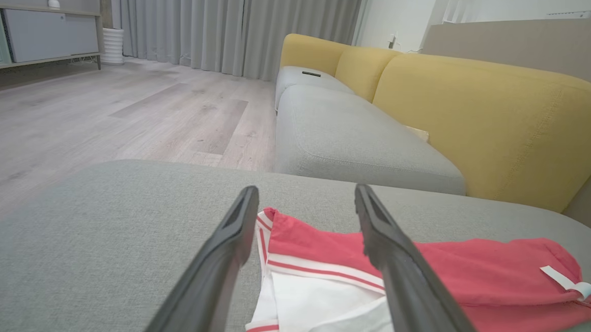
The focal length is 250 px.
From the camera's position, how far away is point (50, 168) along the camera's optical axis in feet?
3.09

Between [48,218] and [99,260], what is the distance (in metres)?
0.11

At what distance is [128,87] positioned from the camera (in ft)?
6.91

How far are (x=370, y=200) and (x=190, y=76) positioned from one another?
3.31m

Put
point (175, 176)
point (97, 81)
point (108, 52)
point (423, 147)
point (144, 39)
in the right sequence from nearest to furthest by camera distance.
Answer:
point (175, 176) → point (423, 147) → point (97, 81) → point (108, 52) → point (144, 39)

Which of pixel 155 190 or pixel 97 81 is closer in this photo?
pixel 155 190

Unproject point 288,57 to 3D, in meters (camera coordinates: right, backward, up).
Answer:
(-0.078, -2.791, 1.217)

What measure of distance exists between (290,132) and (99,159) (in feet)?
2.79

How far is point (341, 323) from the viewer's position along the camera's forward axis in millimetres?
190

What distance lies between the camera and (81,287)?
209 mm

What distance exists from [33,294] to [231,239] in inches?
9.70

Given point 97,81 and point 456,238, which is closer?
point 456,238

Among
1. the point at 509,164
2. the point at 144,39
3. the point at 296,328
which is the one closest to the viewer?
the point at 296,328

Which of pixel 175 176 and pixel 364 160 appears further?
pixel 364 160

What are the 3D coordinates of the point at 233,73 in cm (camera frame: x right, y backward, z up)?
(-87.5, -358.5, 132.1)

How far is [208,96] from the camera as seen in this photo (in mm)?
2304

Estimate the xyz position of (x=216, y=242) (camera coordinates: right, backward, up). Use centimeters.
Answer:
(-2.4, -7.6, -2.4)

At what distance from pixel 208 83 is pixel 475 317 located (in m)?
3.00

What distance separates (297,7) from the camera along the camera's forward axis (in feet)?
10.78

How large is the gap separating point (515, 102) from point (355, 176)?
510 mm

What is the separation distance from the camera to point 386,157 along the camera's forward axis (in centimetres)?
70.8

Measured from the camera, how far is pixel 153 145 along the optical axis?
4.130ft

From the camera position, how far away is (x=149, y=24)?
10.742 ft
